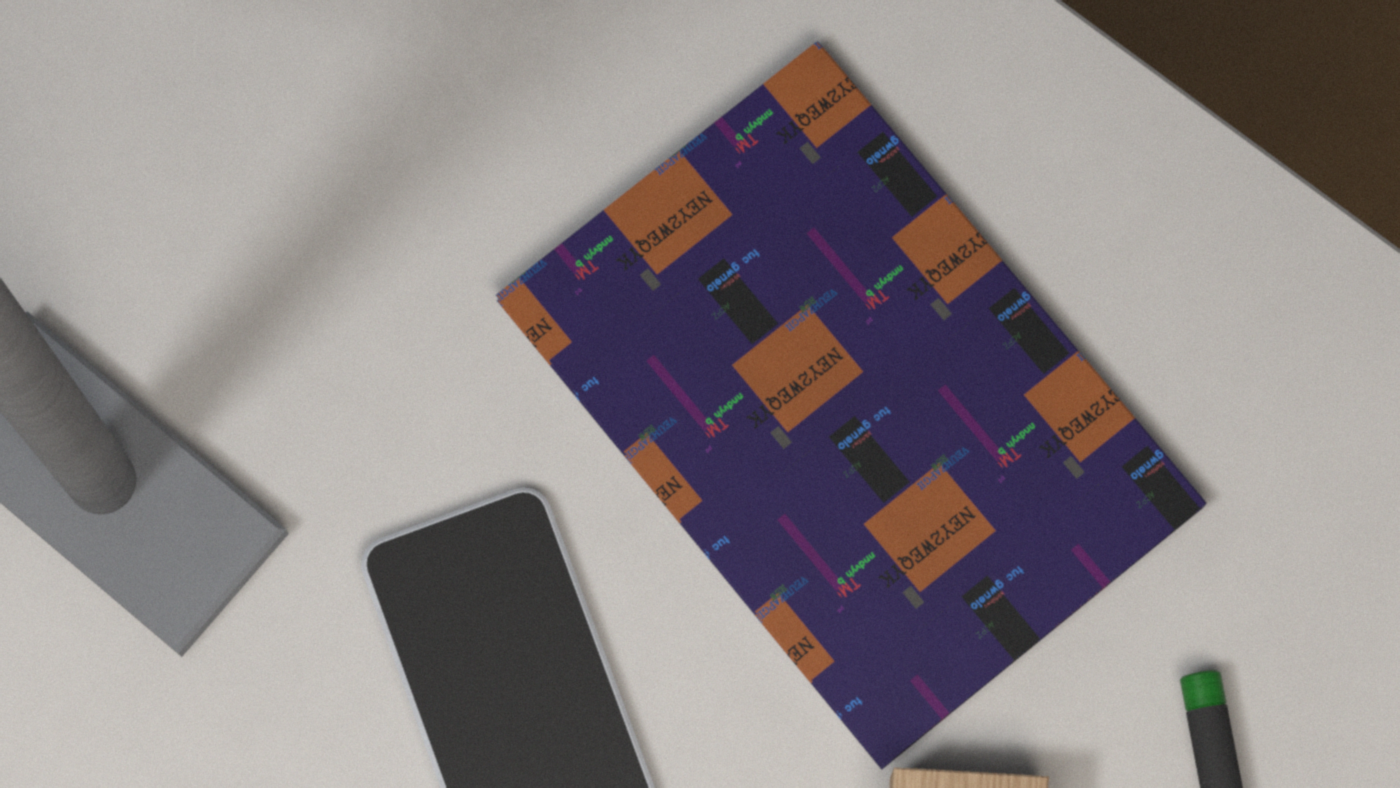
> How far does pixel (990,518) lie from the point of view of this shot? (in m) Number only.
1.71
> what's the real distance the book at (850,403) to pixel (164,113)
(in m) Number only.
0.28
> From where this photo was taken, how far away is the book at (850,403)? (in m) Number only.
1.72
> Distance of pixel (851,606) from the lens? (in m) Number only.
1.70
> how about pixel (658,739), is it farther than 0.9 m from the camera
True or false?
True
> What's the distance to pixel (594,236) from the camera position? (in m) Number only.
1.73
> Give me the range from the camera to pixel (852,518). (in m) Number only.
1.71
